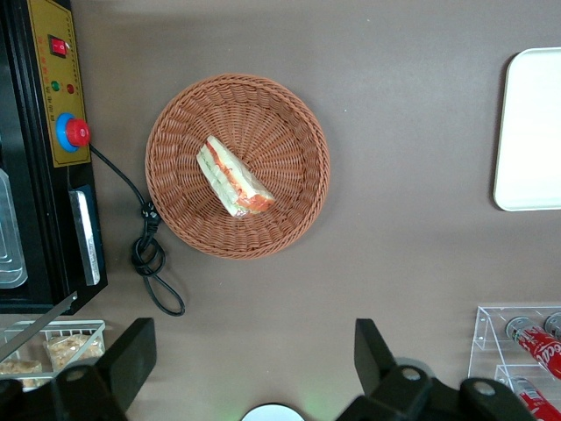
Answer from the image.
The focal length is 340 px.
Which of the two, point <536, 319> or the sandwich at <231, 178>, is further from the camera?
Point <536, 319>
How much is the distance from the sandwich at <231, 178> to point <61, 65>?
30.0 cm
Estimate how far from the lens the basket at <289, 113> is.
53.3 cm
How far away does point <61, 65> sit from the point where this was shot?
49.5 cm
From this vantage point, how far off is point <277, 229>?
58.8 cm
